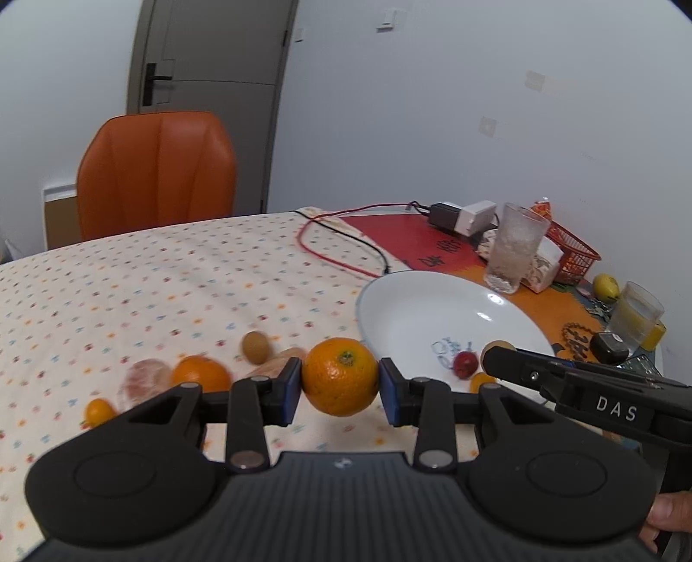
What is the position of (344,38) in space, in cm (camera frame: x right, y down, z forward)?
(1.1, -112.4, 112.1)

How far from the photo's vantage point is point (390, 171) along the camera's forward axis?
3.643ft

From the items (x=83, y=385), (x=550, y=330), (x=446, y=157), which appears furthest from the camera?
(x=446, y=157)

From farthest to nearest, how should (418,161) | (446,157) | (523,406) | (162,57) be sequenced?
(162,57), (418,161), (446,157), (523,406)

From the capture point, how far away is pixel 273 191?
75.26 inches

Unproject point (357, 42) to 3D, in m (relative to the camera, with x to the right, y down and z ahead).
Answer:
(0.062, -1.050, 1.073)

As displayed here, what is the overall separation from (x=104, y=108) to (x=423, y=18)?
1.536 metres

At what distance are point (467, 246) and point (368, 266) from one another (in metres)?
0.276

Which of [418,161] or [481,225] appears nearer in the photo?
[481,225]

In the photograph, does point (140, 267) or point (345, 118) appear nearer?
point (140, 267)

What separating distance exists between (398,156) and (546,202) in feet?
1.859

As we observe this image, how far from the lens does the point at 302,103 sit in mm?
1485

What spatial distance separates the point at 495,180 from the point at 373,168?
52.5cm

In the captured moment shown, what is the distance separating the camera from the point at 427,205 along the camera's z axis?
3.299ft

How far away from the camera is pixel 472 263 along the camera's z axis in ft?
1.746

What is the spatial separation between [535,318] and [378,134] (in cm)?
95.8

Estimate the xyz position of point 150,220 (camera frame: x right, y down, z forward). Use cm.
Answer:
(-57.7, -20.7, 82.9)

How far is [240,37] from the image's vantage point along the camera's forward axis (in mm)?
1309

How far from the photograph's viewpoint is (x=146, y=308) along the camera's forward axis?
0.936 ft

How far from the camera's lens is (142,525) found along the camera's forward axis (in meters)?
0.035

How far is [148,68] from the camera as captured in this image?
3.695 ft

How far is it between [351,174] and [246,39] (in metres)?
1.076

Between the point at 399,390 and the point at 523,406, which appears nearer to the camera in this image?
the point at 523,406
